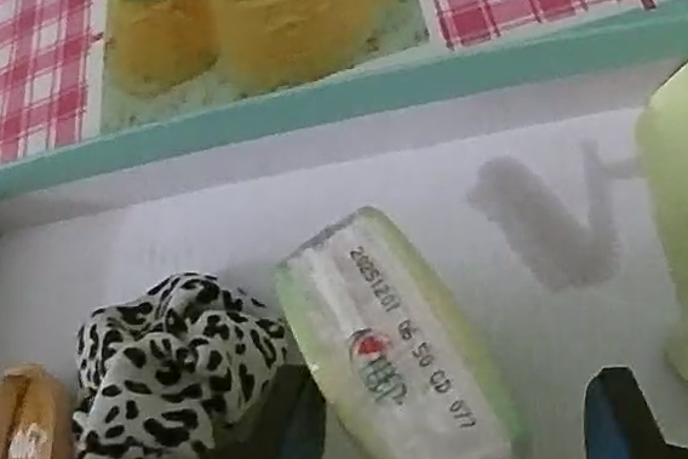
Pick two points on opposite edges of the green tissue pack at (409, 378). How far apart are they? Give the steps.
True span ~ 2.5 cm
Edge pixels: (341, 422), (477, 336)
Span in the image = sqrt((477 - 341)**2 + (422 - 336)**2) = 161 px
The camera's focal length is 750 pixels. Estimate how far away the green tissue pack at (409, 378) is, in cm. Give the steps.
Depth = focal length * true span / span in the image = 750 * 2.5 / 161 = 11.6 cm
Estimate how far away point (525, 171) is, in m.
0.193
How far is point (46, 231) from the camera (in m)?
0.212
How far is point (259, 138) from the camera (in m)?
0.195
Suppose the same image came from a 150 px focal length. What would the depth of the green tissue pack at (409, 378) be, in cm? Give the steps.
Depth = focal length * true span / span in the image = 150 * 2.5 / 161 = 2.3 cm
